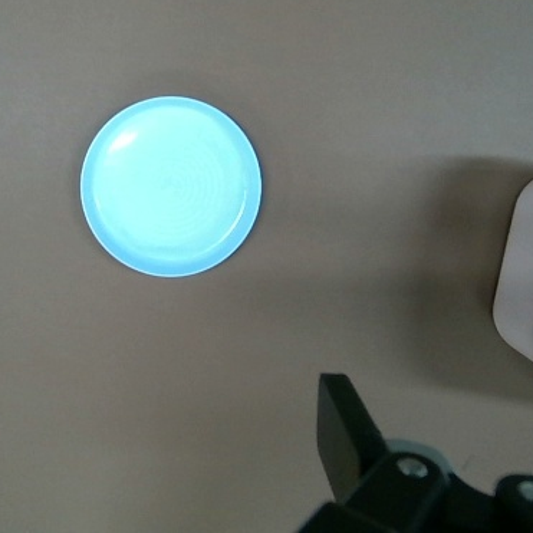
Q: What's the forward offset of the light blue plate at (170, 170) from the fingertips along the tool axis?
A: 42.8 centimeters from the fingertips.
Q: vertical offset, wrist-cam image, gripper line to the light blue plate at (170, 170)
A: 5.0 centimeters up in the tool frame.
